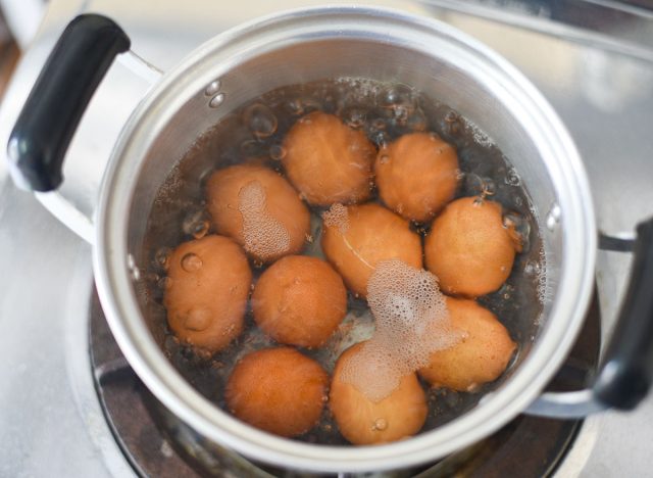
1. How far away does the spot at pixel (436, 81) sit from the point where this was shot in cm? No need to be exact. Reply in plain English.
In this image, the depth of the spot at pixel (436, 81) is roughly 49 cm.
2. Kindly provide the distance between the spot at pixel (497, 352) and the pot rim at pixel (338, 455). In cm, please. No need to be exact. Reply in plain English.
The pot rim at pixel (338, 455) lies at a distance from the spot at pixel (497, 352) of about 11 cm.
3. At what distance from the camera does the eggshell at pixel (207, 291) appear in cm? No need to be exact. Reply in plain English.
The image puts the eggshell at pixel (207, 291) at a depth of 48 cm.
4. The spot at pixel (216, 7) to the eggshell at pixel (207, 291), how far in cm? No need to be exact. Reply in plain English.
The spot at pixel (216, 7) and the eggshell at pixel (207, 291) sit about 19 cm from each other.
